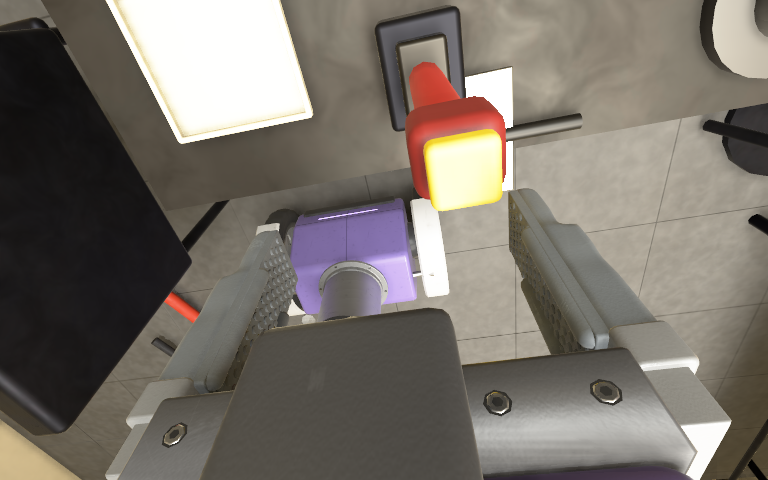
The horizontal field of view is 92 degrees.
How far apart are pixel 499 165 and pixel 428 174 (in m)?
0.026

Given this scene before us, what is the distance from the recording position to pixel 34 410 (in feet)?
1.638

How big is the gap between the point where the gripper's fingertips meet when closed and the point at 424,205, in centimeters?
87.9

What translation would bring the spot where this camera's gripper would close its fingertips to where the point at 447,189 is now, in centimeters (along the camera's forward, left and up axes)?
(-1.9, -1.9, 1.8)

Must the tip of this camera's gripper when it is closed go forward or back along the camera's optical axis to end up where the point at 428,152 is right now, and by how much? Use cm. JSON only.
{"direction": "back", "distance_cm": 2.5}

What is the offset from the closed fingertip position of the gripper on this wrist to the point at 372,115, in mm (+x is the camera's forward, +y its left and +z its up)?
(223, 16, 128)

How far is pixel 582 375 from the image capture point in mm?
65

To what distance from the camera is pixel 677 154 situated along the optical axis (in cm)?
119.9

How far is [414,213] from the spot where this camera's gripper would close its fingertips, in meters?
0.869

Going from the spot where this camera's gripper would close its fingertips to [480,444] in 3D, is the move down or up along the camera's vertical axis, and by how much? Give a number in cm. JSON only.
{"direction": "down", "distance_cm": 3.3}

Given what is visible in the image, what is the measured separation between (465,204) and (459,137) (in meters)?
0.026

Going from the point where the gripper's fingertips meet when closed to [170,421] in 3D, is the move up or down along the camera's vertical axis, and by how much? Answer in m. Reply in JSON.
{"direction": "down", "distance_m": 0.037}

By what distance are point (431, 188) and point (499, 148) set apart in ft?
0.092

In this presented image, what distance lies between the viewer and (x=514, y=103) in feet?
1.222

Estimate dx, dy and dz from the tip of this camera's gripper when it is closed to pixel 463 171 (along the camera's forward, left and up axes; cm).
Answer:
(-2.3, -2.5, 2.4)

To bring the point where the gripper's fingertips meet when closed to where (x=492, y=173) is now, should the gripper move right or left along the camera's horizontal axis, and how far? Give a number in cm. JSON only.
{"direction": "right", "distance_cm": 3.5}

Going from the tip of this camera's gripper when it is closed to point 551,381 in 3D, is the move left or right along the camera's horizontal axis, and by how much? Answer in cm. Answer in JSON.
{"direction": "right", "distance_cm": 2.5}

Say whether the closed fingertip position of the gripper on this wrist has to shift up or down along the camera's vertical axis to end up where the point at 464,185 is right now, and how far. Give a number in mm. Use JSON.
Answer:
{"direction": "up", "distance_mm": 20}

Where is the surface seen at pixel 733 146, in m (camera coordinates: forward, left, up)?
(1.156, -1.094, 0.293)

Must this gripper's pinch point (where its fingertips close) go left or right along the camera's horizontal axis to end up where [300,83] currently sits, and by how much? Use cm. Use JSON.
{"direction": "left", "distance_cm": 8.1}
